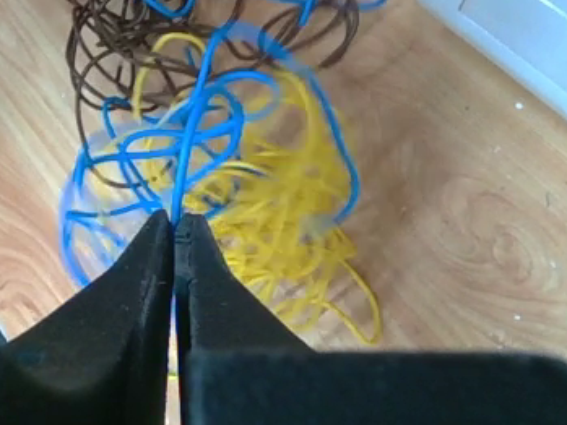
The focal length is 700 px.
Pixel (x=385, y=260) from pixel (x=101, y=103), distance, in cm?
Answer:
roughly 13.0 cm
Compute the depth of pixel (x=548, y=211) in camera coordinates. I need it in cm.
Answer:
roughly 22.8 cm
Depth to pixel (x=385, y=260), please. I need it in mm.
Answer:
roughly 241 mm
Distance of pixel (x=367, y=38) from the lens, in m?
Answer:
roughly 0.250 m
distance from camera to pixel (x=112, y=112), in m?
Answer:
roughly 0.276 m
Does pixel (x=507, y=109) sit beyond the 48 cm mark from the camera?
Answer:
no
